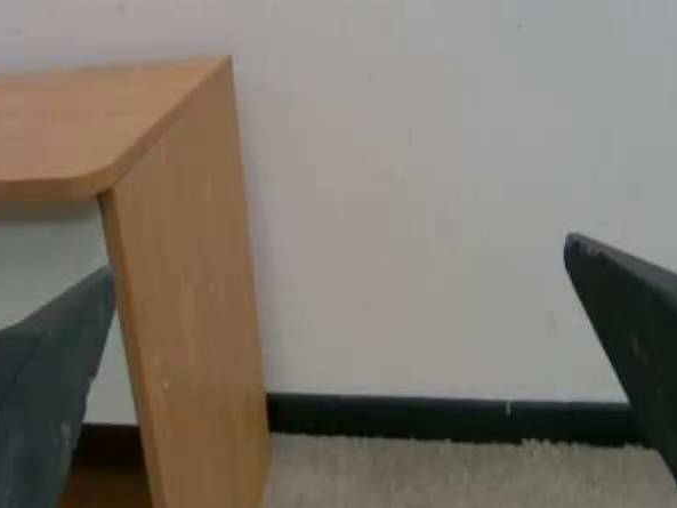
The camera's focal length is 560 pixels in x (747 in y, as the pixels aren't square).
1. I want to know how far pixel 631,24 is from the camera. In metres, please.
0.634 m
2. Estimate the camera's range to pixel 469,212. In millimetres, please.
728 mm
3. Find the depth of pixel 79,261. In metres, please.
0.402 m
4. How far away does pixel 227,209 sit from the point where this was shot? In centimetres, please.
64.2 cm
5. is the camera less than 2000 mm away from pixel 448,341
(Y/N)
Y
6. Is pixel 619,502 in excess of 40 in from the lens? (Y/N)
N
